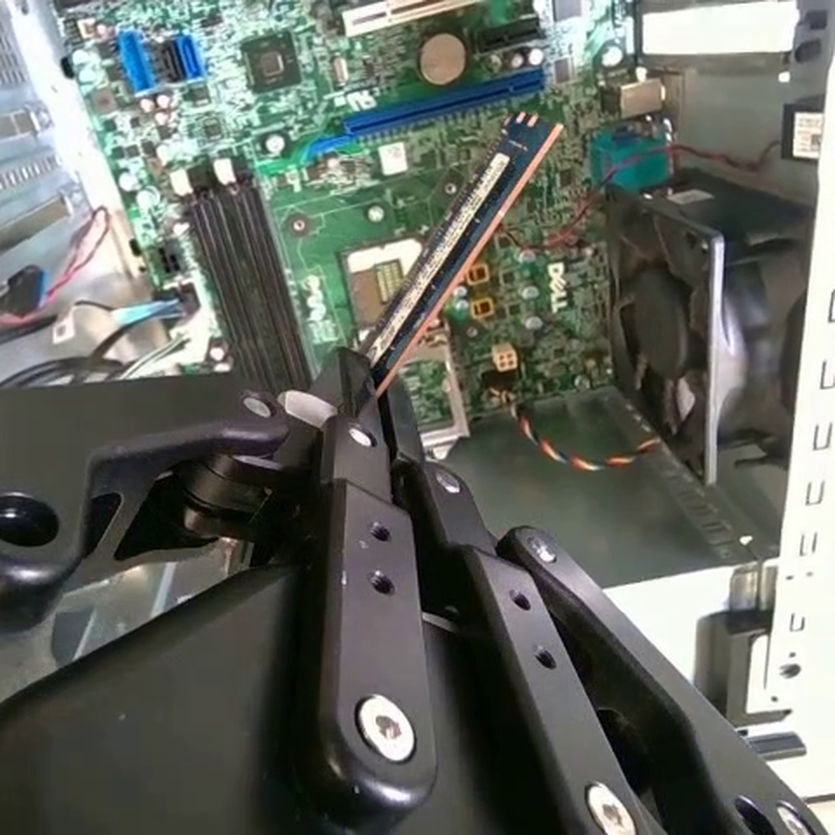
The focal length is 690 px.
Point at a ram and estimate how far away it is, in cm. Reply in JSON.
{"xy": [456, 235], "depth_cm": 14.2}
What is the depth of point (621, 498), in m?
0.31
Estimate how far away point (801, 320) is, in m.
0.20
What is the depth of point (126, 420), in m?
0.09
